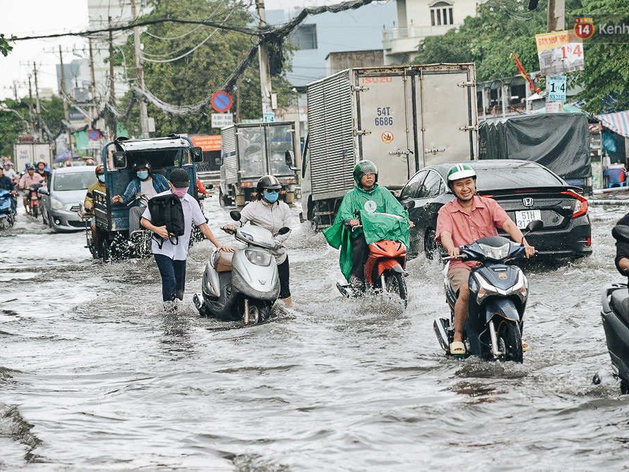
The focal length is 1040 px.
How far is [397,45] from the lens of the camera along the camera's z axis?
69.4m

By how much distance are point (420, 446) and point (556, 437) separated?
726mm

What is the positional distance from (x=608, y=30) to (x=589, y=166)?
671cm

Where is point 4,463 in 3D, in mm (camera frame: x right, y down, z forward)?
(-1619, 1186, 5455)

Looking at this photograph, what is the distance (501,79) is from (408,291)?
39.0 metres

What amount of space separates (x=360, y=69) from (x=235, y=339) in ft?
29.7

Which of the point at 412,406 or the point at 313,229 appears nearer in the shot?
the point at 412,406

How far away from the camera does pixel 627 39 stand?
105 feet

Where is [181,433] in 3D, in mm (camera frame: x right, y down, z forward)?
(-765, 1134, 5987)

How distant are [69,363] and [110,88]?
175ft

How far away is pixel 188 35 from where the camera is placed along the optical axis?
6332 cm

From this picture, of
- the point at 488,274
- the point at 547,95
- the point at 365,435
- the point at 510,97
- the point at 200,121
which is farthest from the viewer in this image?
the point at 200,121

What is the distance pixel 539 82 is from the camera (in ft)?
142

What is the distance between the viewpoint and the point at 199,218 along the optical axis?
10.9 m

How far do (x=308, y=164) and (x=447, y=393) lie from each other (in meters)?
14.7

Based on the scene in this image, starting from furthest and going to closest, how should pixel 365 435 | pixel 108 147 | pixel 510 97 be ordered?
pixel 510 97
pixel 108 147
pixel 365 435

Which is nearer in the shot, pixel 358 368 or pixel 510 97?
pixel 358 368

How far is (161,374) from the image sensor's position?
26.0ft

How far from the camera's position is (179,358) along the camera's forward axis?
860 centimetres

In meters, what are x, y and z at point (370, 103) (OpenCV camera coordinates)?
(0.96, -2.27, 17.77)

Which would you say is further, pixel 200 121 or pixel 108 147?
pixel 200 121

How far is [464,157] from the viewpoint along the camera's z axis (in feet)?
59.6

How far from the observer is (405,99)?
17887 mm
